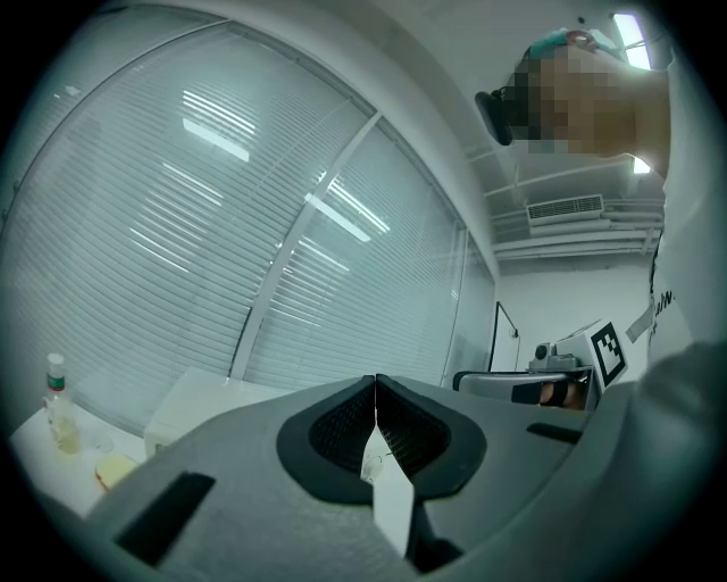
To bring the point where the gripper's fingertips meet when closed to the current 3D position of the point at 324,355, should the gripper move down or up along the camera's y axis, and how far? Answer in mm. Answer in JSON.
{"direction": "down", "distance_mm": 155}

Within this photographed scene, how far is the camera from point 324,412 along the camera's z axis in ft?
0.203

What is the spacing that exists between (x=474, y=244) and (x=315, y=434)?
5.783 ft

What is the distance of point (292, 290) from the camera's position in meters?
0.468

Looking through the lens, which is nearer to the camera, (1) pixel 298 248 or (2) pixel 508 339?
(1) pixel 298 248

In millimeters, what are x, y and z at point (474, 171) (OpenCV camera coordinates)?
(1225, -1404, 1569)

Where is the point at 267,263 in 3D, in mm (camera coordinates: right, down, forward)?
(-272, -76, 418)

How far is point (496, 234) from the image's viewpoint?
6.800 ft

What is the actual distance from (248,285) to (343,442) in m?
0.443

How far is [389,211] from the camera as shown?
74.0cm

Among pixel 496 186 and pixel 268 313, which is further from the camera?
pixel 496 186

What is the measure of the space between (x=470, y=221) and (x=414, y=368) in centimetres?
135.8

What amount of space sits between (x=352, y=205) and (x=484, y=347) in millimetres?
1782

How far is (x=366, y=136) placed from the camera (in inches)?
26.54

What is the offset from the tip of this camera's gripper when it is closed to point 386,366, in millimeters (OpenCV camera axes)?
(69, 274, 596)

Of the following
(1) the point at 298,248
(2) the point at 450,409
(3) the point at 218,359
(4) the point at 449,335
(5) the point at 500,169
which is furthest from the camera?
(5) the point at 500,169

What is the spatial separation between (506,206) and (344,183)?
2312 mm

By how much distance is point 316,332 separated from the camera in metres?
0.513

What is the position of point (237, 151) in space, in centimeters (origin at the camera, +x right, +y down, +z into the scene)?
(-38.1, -40.7, 34.2)

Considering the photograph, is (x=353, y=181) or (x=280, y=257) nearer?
(x=280, y=257)

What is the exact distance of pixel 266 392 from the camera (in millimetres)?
363

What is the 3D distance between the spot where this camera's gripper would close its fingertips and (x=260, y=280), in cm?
42.5

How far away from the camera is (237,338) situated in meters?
0.362

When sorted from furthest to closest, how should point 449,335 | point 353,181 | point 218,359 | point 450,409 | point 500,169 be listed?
point 500,169 > point 449,335 > point 353,181 > point 218,359 > point 450,409

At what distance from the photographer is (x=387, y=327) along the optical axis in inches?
28.08

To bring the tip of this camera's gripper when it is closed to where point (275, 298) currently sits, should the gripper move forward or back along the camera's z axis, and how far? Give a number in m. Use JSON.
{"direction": "forward", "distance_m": 0.326}

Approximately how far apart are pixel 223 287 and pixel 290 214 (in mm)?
275
